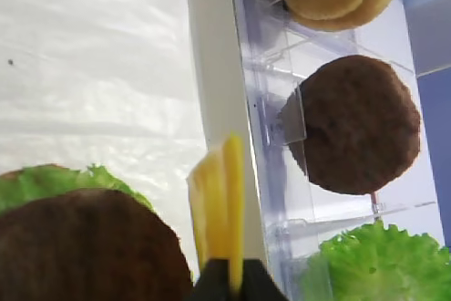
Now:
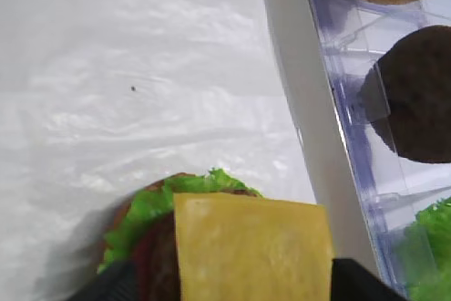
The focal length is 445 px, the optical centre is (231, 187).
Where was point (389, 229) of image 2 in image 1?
[294, 256]
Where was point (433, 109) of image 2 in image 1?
[347, 139]
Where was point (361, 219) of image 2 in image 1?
[261, 242]
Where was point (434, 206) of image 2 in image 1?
[338, 237]
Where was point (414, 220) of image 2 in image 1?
[318, 249]
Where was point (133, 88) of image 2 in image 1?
[11, 62]
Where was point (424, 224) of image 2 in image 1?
[327, 255]
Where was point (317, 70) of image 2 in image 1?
[234, 81]
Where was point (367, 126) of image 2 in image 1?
[285, 148]
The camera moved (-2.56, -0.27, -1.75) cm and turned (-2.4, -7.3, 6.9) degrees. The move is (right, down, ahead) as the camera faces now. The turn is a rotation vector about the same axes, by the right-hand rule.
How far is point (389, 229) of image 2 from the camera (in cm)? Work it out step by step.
Match in image 1: (294, 256)
Lens distortion: small
With the camera's turn undone = (294, 256) rotated by (2.4, 7.3, -6.9) degrees = (360, 227)
Parallax in x = 360 − 389 = -29 px
Pixels from centre = 360 − 231 = 129 px
Depth = (focal length × move right − pixels from centre × move ahead) ÷ parallax = (445 × (-2.56) − 129 × (-1.75)) ÷ (-29) = (-1139.2 − (-225.75)) ÷ (-29) = -913.45 ÷ (-29) = 31.5 cm
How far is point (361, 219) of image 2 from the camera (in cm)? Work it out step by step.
Match in image 1: (261, 242)
Lens distortion: small
With the camera's turn undone = (261, 242) rotated by (2.4, 7.3, -6.9) degrees = (324, 216)
Parallax in x = 324 − 361 = -37 px
Pixels from centre = 324 − 231 = 93 px
Depth = (focal length × move right − pixels from centre × move ahead) ÷ parallax = (445 × (-2.56) − 93 × (-1.75)) ÷ (-37) = (-1139.2 − (-162.75)) ÷ (-37) = -976.45 ÷ (-37) = 26.4 cm
